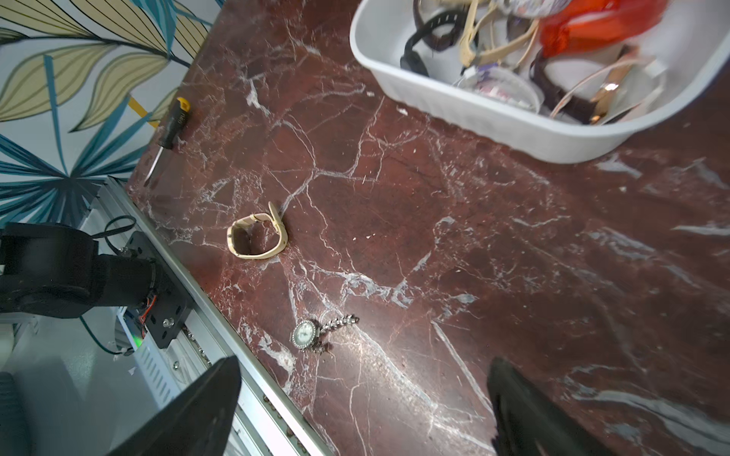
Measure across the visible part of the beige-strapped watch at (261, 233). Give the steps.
True span: about 6.7 cm
Edge pixels: (231, 251), (282, 222)
Apparent span = sqrt((282 - 231)^2 + (251 - 222)^2) = 59 px
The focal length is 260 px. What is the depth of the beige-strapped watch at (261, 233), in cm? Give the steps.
Distance = focal length * true span / apparent span = 260 * 6.7 / 59 = 29.5 cm
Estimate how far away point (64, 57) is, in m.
0.43
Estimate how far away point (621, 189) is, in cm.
18.5
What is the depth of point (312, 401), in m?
0.24
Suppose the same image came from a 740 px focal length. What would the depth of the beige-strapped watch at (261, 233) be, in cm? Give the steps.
Distance = focal length * true span / apparent span = 740 * 6.7 / 59 = 84.0 cm
